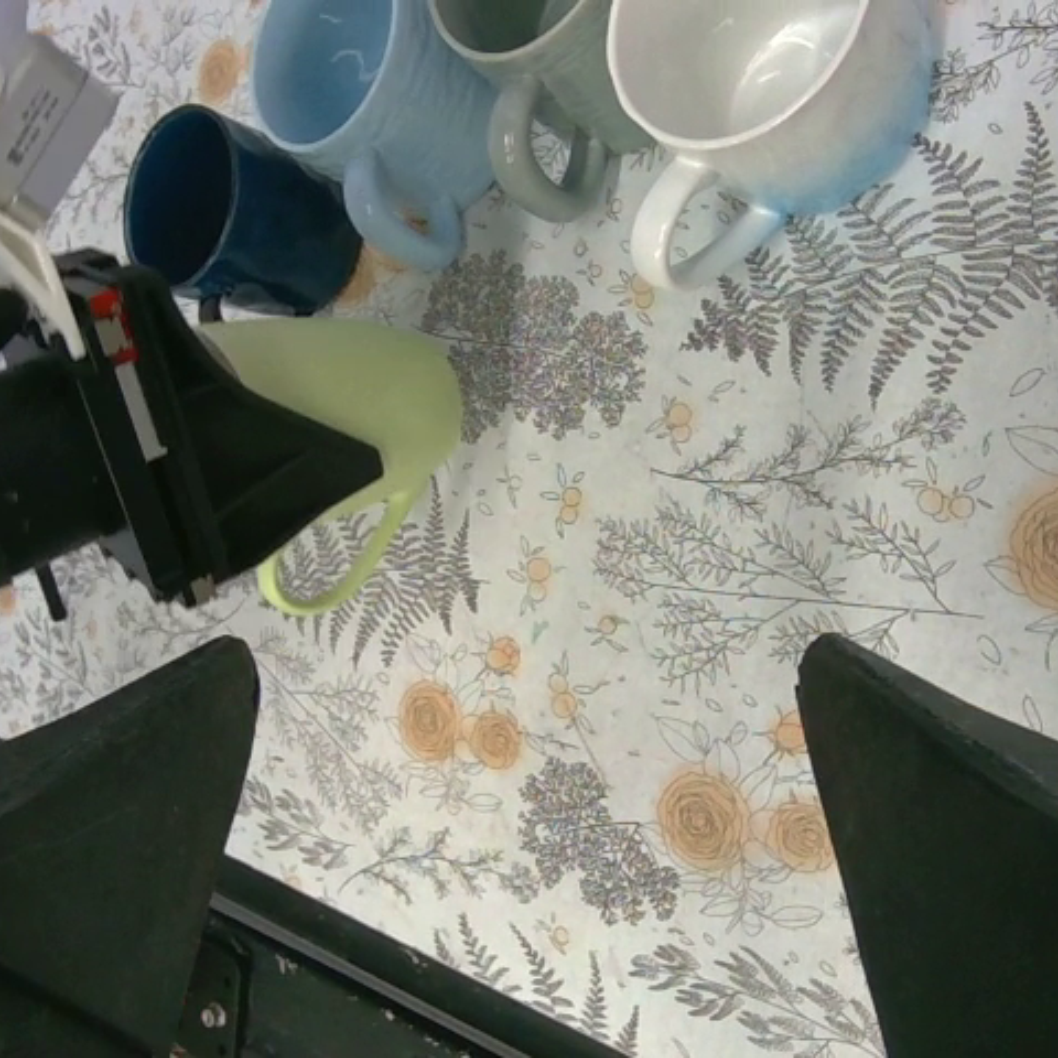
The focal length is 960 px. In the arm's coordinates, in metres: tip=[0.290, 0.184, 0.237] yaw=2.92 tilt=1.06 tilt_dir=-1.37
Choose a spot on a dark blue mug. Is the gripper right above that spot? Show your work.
Dark blue mug: at (239, 230)
Where the gripper would land: (916, 615)
Error right in the picture ≈ -0.272 m
Error up in the picture ≈ 0.174 m
Picture right, in the arm's axes = (cos(yaw), sin(yaw)) = (cos(2.92), sin(2.92)) = (-0.976, 0.220)
Picture up, in the arm's axes = (-sin(yaw), cos(yaw)) = (-0.220, -0.976)
Move = error right × picture right + error up × picture up = -0.272 × (-0.976, 0.220) + 0.174 × (-0.220, -0.976) = (0.227, -0.230) m
New position = tip + move = (0.290, 0.184) + (0.227, -0.230) = (0.517, -0.046) m
Distance to move = √(0.227² + (-0.230)²) = 0.323 m
Lined up (within 0.02 m)? 0.323 ≥ 0.02, so no
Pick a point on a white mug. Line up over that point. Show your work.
White mug: at (752, 65)
Where the gripper would land: (916, 615)
Error right in the picture ≈ -0.056 m
Error up in the picture ≈ 0.217 m
Picture right, in the arm's axes = (cos(yaw), sin(yaw)) = (cos(2.92), sin(2.92)) = (-0.976, 0.220)
Picture up, in the arm's axes = (-sin(yaw), cos(yaw)) = (-0.220, -0.976)
Move = error right × picture right + error up × picture up = -0.056 × (-0.976, 0.220) + 0.217 × (-0.220, -0.976) = (0.007, -0.224) m
New position = tip + move = (0.290, 0.184) + (0.007, -0.224) = (0.297, -0.040) m
Distance to move = √(0.007² + (-0.224)²) = 0.224 m
Lined up already (within 0.02 m)? 0.224 ≥ 0.02, so no
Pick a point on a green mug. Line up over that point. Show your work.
Green mug: at (349, 373)
Where the gripper would land: (916, 615)
Error right in the picture ≈ -0.183 m
Error up in the picture ≈ 0.093 m
Picture right, in the arm's axes = (cos(yaw), sin(yaw)) = (cos(2.92), sin(2.92)) = (-0.976, 0.220)
Picture up, in the arm's axes = (-sin(yaw), cos(yaw)) = (-0.220, -0.976)
Move = error right × picture right + error up × picture up = -0.183 × (-0.976, 0.220) + 0.093 × (-0.220, -0.976) = (0.158, -0.131) m
New position = tip + move = (0.290, 0.184) + (0.158, -0.131) = (0.448, 0.053) m
Distance to move = √(0.158² + (-0.131)²) = 0.205 m
Lined up already (within 0.02 m)? 0.205 ≥ 0.02, so no
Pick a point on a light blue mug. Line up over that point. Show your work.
Light blue mug: at (375, 104)
Where the gripper would land: (916, 615)
Error right in the picture ≈ -0.181 m
Error up in the picture ≈ 0.204 m
Picture right, in the arm's axes = (cos(yaw), sin(yaw)) = (cos(2.92), sin(2.92)) = (-0.976, 0.220)
Picture up, in the arm's axes = (-sin(yaw), cos(yaw)) = (-0.220, -0.976)
Move = error right × picture right + error up × picture up = -0.181 × (-0.976, 0.220) + 0.204 × (-0.220, -0.976) = (0.132, -0.239) m
New position = tip + move = (0.290, 0.184) + (0.132, -0.239) = (0.422, -0.055) m
Distance to move = √(0.132² + (-0.239)²) = 0.273 m
Lined up already (within 0.02 m)? 0.273 ≥ 0.02, so no
